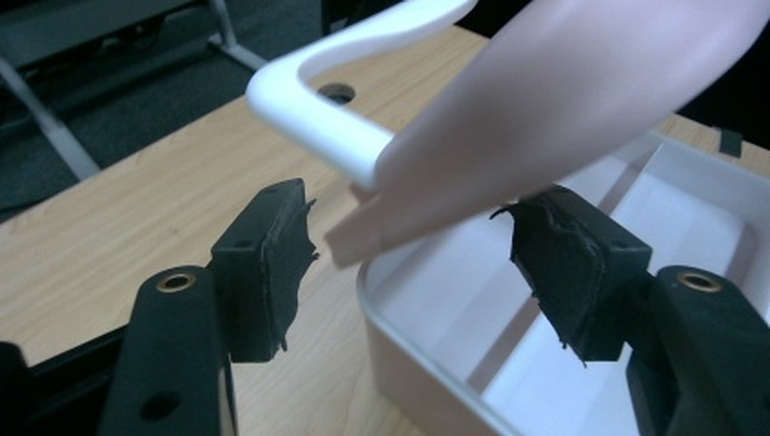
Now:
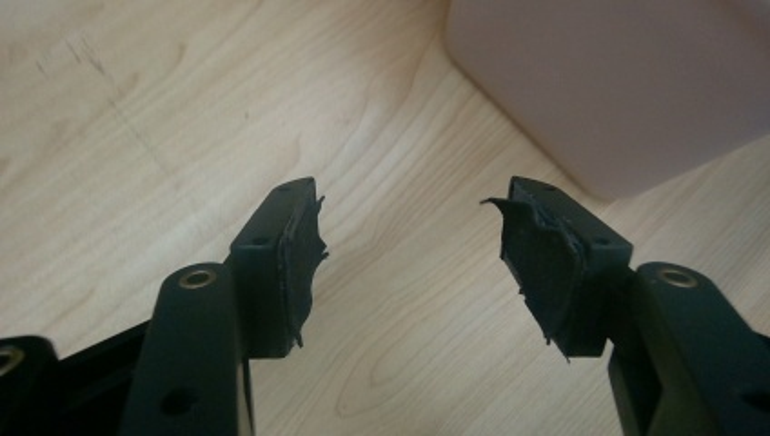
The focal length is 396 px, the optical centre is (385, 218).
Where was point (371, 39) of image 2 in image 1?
[310, 371]
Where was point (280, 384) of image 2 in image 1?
out of view
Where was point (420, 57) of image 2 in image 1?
[353, 384]
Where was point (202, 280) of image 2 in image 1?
on the gripper
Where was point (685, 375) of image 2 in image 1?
on the gripper
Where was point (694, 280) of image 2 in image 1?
on the gripper
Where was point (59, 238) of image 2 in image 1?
out of view
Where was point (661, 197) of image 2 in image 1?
out of view
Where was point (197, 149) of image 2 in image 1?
out of view
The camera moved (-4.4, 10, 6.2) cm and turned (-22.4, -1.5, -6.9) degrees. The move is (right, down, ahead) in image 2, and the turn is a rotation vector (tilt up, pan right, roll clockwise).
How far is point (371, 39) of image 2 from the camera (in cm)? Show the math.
Same point in image 1: (310, 371)
Lens distortion: small
With the camera's turn undone = (310, 371) rotated by (22.4, 1.5, 6.9) degrees = (318, 201)
Shift in y = 201 - 39 = 162 px
Pixels from centre = 201 - 218 = -17 px
Depth = (focal length * move down - pixels from centre * move ahead) / shift = (396 * 10 - (-17) * 6.2) / 162 = (3960 - (-105.4)) / 162 = 4065.4 / 162 = 25.1 cm
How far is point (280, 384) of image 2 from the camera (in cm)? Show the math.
Same point in image 1: out of view, so can't triangulate
Depth ≈ 19.3 cm
